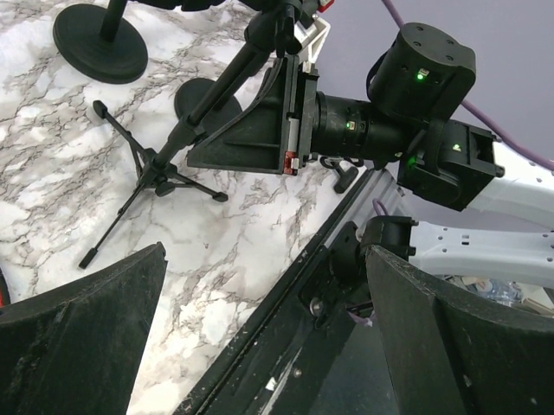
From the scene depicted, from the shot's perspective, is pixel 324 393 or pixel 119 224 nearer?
pixel 119 224

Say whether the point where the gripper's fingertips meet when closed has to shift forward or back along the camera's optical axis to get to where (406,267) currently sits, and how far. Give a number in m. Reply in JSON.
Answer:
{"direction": "back", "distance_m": 0.036}

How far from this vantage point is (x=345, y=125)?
303 millimetres

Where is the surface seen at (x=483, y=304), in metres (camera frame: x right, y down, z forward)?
(0.050, 0.023, 0.082)

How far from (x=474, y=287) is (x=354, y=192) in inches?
16.81

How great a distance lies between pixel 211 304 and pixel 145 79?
31.8 centimetres

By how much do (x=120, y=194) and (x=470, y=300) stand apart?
389 mm

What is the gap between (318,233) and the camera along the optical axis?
22.70 inches

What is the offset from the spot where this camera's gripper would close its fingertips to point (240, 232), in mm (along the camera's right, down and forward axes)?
(-49, 10, 331)

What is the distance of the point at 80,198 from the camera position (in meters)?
0.366

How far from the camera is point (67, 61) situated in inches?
15.98

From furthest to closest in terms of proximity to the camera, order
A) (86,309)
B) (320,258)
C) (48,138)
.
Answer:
(320,258)
(48,138)
(86,309)

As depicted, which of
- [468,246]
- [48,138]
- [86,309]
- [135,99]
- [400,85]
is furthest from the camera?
[135,99]

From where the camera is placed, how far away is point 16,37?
1.247 ft

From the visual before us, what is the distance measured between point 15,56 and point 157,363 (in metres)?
0.373

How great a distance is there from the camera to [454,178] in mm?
305

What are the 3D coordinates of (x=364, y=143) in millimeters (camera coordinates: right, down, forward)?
(79, -63, 313)

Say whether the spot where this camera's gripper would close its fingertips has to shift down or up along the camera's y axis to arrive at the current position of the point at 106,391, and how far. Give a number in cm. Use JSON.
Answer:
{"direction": "down", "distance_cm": 3.5}

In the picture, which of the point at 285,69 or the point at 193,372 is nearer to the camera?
the point at 285,69

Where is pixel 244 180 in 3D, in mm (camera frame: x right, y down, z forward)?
(-53, -48, 515)

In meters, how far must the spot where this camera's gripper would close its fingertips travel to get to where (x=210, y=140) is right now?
0.162

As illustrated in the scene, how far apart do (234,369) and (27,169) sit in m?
0.319

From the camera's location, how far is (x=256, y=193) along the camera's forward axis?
52.1cm

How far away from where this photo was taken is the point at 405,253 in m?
0.437

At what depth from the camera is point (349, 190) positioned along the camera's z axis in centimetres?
66.5

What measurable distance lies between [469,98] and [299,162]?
0.472 metres

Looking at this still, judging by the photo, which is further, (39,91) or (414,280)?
(39,91)
